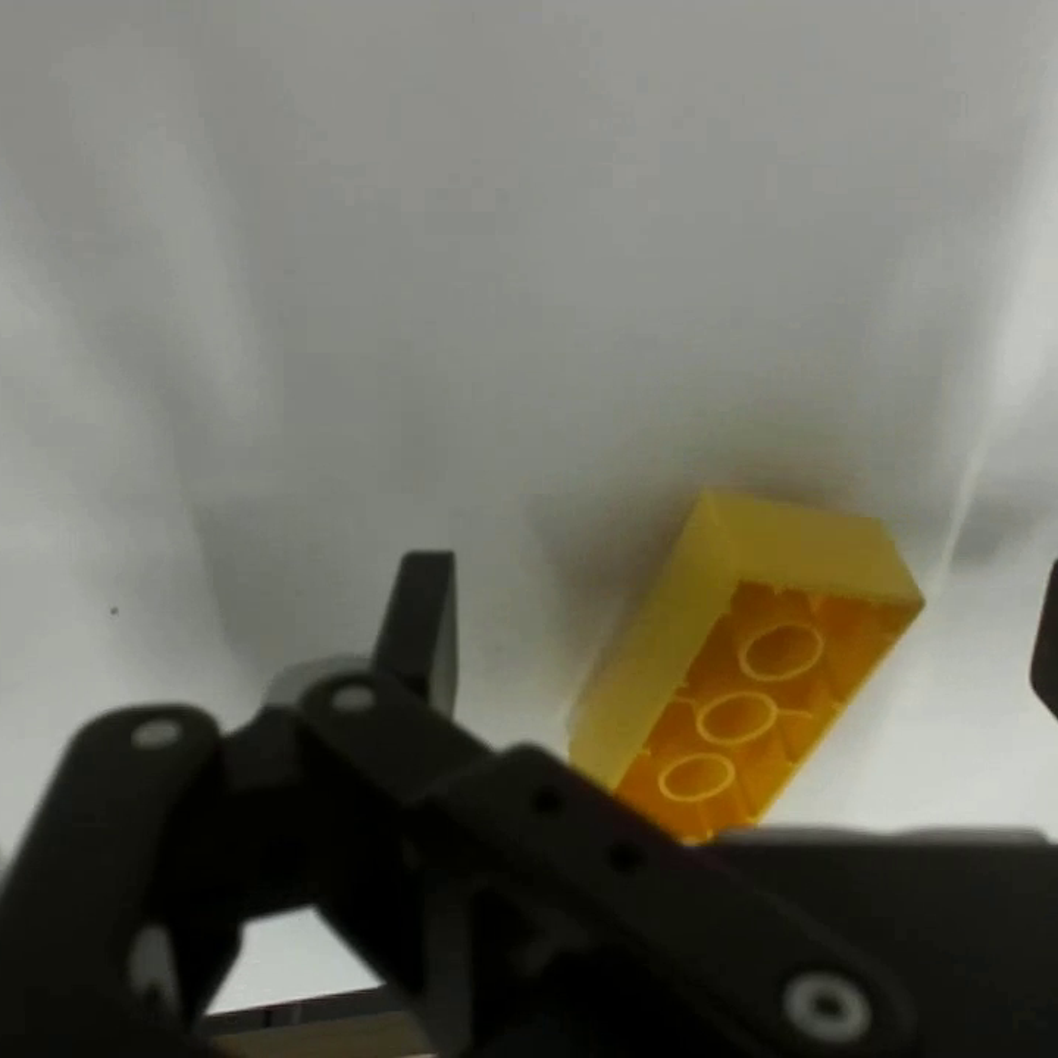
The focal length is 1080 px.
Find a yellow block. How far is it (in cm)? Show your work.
Position in the image: (739, 676)
Edges: (647, 591), (836, 721)
Size in pixels = sqrt((836 - 647)^2 + (721 - 591)^2) = 229 px
Physical size ≈ 3.7 cm
Distance = focal length * physical size / size in pixels = 1080 * 3.7 / 229 = 17.4 cm
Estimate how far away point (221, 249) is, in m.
0.13
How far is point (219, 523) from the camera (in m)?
0.16
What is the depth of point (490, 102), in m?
0.12
